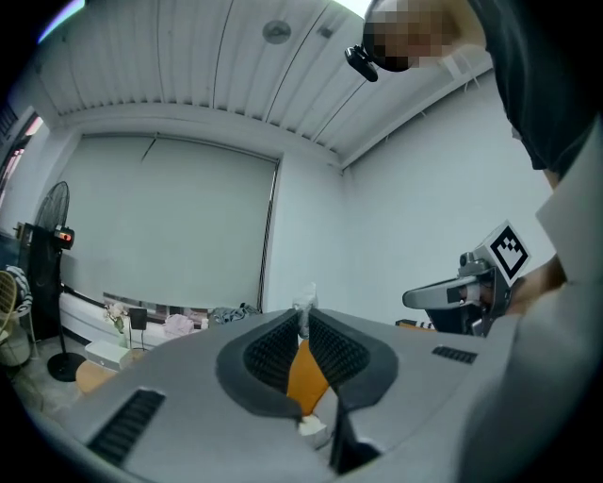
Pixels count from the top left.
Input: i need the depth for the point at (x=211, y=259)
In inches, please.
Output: 51.1
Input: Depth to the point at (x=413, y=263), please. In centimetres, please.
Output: 112.3
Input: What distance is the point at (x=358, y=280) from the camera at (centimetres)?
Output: 162.0
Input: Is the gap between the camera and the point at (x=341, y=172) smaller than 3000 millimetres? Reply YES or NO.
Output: YES
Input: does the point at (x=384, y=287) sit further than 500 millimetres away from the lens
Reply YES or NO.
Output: YES
